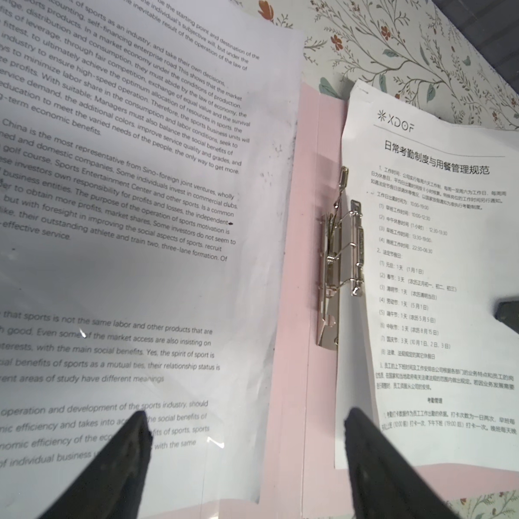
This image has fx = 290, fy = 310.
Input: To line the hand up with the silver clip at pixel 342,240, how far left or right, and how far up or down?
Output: Jog 75 mm right and 2 mm up.
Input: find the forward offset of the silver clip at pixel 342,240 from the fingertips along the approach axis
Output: 138 mm in the pointing direction.
